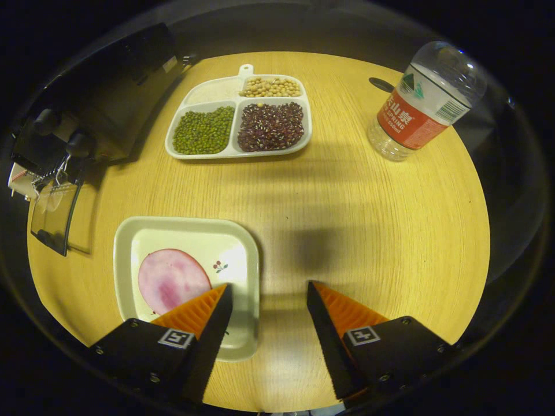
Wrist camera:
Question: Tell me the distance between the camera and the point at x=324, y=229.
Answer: Approx. 15.2 cm.

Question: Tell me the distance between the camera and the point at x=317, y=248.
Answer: Approx. 14.8 cm.

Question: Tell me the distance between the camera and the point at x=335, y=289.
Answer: Approx. 13.9 cm.

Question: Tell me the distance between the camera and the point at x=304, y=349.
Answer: Approx. 12.3 cm.

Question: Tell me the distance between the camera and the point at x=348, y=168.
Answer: Approx. 16.7 cm.

